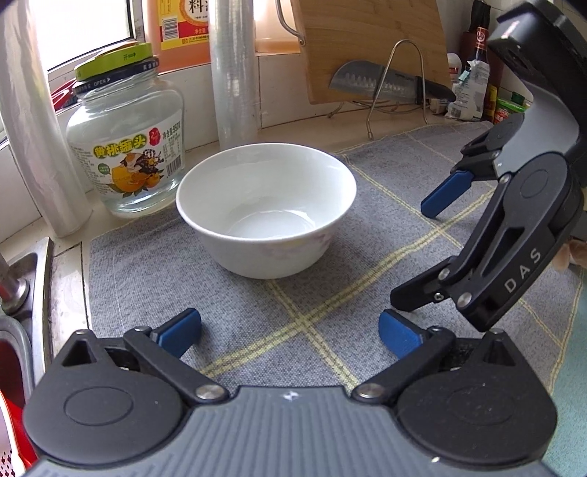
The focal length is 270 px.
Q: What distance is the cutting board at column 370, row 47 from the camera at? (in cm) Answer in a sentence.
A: The range from the camera to the cutting board at column 370, row 47 is 28.9 centimetres.
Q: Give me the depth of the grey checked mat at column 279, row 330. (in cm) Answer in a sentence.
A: The range from the camera to the grey checked mat at column 279, row 330 is 14.9 centimetres.
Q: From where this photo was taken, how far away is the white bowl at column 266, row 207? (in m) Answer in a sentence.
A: In this image, the depth of the white bowl at column 266, row 207 is roughly 0.215 metres.
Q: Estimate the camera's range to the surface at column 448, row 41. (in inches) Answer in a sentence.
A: From the viewpoint of this photo, the surface at column 448, row 41 is 17.6 inches away.
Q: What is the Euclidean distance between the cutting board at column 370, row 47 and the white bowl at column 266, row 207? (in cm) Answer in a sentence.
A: The vector from the cutting board at column 370, row 47 to the white bowl at column 266, row 207 has a length of 28.1 centimetres.
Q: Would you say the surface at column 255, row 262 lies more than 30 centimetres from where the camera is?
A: no
